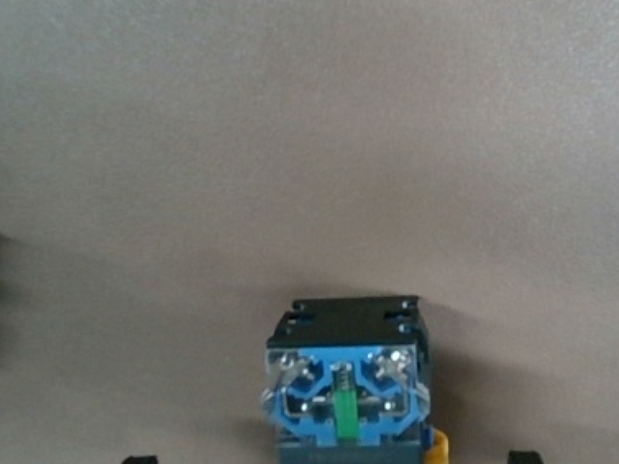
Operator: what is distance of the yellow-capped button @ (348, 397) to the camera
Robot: Approx. 13.8 centimeters.
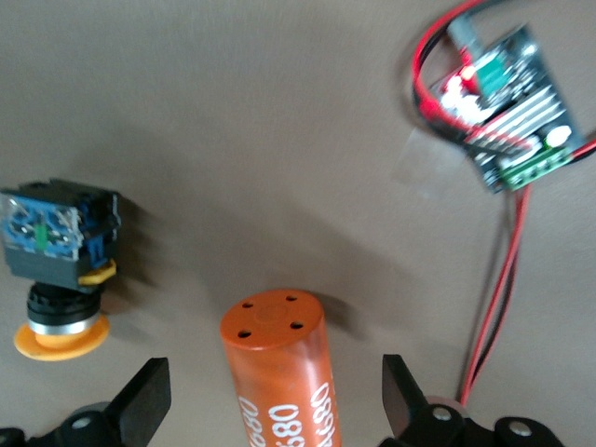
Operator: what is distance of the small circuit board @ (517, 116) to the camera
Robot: Approx. 12.5 centimeters.
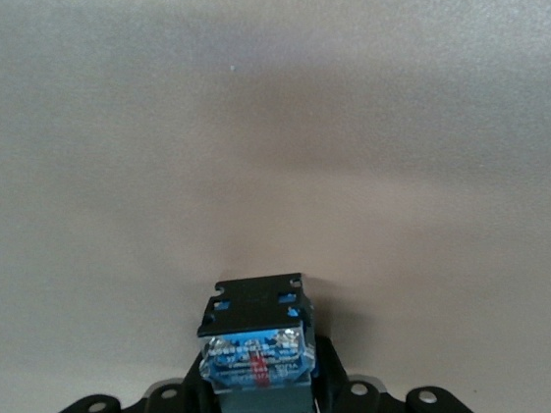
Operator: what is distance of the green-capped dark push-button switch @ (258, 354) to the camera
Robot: Approx. 11.8 centimeters.
